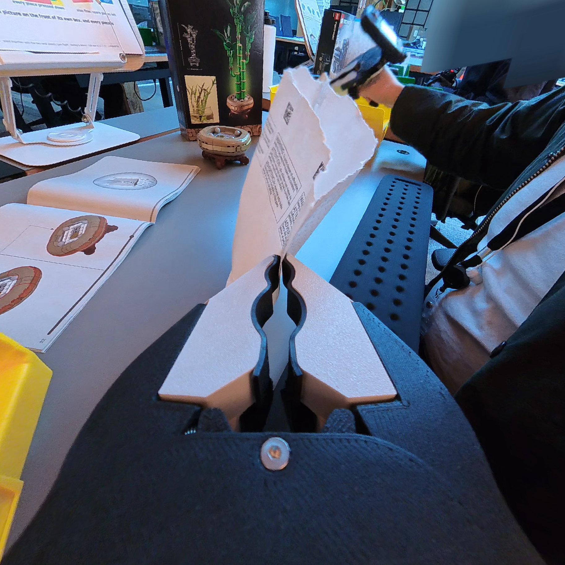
The photo places pixel <374, 332> at a depth of 83 millimetres.
In this image, the depth of pixel <58, 270> is roughly 264 millimetres.
Ranking pixel <40, 125> and pixel <251, 336> by depth, the farther comes out as pixel <40, 125>.
Pixel <349, 208> lies at a distance from pixel <58, 270> of about 403 millimetres.
Pixel <445, 123> lies at roughly 498 millimetres from the camera.
Along the camera's viewing axis, pixel <349, 208> is 427 millimetres out.
A string stretched from pixel <445, 123> to pixel <333, 60> would measure 996 millimetres.
